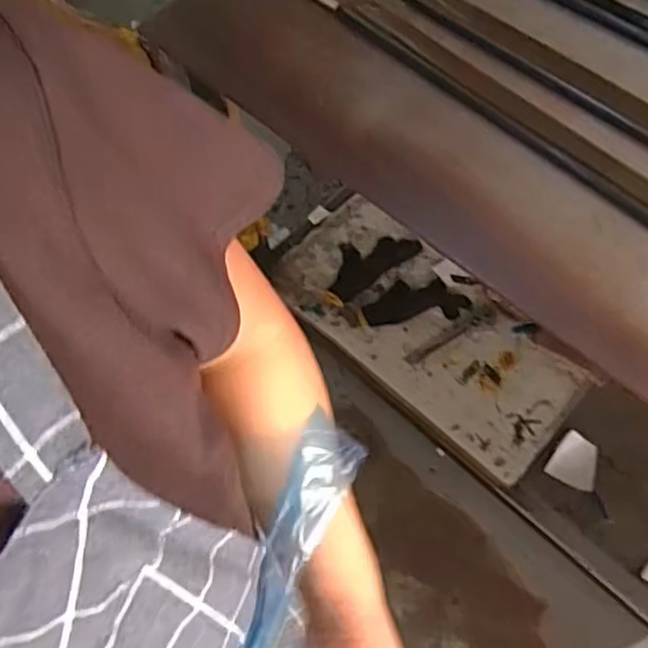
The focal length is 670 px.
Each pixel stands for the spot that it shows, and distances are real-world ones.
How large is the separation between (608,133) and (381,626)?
0.54 metres

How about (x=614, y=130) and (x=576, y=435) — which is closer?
(x=614, y=130)

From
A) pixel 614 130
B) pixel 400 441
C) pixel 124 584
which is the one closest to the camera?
pixel 124 584

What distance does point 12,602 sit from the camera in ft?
0.69

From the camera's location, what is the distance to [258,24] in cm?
83.2

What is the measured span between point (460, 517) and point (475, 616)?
16.8cm

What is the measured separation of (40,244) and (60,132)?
3.3 centimetres

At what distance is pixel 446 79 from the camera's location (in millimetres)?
740

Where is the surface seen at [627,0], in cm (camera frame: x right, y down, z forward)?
(37.1, -39.5, 76.5)

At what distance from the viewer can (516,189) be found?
2.188 ft

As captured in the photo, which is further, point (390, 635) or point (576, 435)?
point (576, 435)

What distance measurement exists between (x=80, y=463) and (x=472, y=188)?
54.7 cm

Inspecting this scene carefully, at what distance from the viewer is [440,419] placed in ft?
3.78

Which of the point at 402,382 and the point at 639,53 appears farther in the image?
the point at 402,382

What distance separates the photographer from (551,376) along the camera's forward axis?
1.19m

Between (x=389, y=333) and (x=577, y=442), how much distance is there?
424 millimetres

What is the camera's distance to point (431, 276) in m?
1.28

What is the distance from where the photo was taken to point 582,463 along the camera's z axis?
127.9 centimetres

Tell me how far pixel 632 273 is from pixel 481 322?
24.90 inches

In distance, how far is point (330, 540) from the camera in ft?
1.36

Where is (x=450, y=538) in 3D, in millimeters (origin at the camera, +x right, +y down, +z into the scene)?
(239, 399, 1280)

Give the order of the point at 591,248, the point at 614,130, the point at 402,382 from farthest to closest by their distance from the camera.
the point at 402,382, the point at 614,130, the point at 591,248

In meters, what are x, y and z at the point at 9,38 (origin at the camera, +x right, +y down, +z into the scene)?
(-0.083, -0.076, 0.178)
